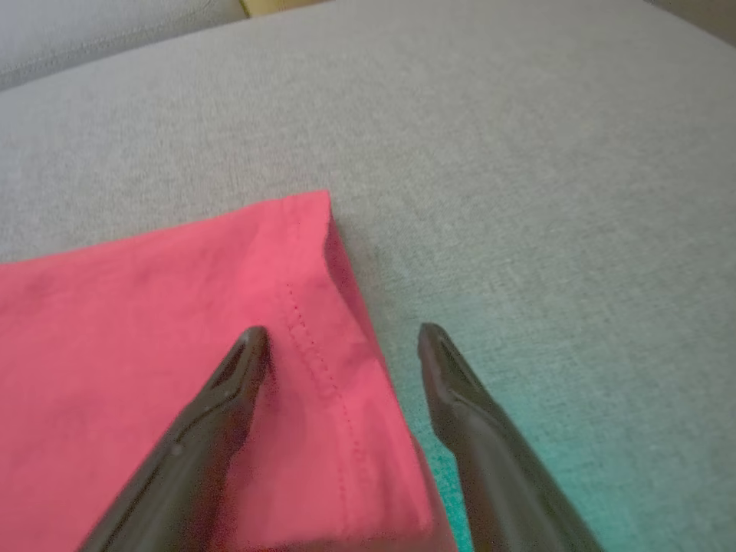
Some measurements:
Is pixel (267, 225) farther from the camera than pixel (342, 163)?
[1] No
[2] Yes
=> [1] No
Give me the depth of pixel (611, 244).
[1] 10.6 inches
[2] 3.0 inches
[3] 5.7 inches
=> [3] 5.7 inches
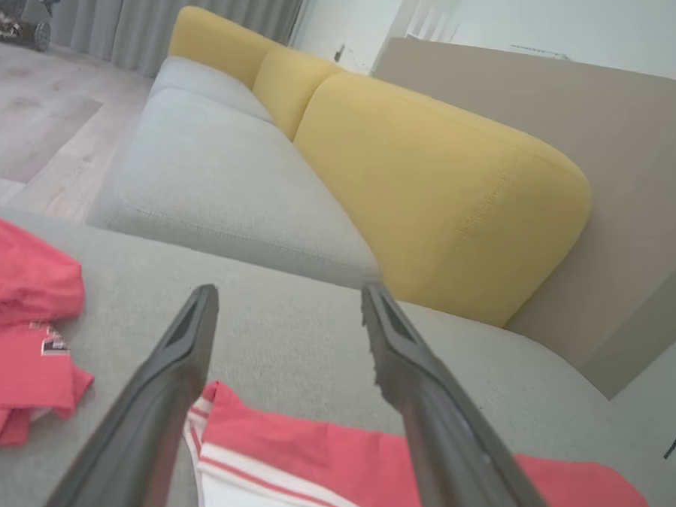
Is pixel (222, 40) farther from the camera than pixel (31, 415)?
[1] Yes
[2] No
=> [1] Yes
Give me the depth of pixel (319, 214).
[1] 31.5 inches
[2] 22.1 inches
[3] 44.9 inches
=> [1] 31.5 inches
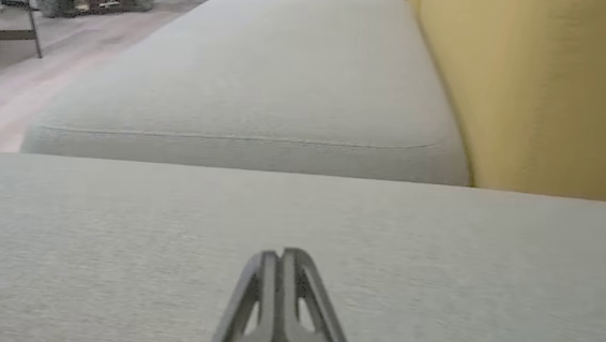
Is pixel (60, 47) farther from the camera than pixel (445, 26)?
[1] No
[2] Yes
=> [2] Yes
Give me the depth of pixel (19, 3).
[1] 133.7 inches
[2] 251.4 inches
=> [1] 133.7 inches
